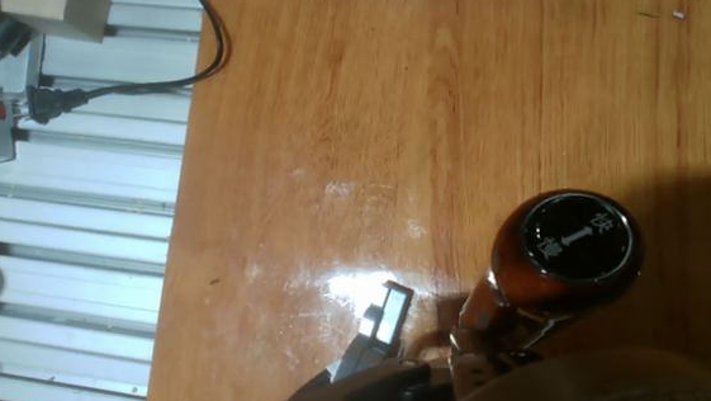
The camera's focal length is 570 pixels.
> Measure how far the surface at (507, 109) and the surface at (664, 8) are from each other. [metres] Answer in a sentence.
I get 0.131 metres.
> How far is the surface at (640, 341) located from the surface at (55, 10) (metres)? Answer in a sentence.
It's about 0.469 metres.
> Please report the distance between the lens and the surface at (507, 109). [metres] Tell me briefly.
Maybe 0.410 metres.
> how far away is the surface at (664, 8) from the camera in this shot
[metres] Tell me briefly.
Close to 0.405 metres.
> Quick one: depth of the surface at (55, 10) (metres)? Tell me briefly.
Depth: 0.422 metres.
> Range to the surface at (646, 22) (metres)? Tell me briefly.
Roughly 0.405 metres from the viewpoint.
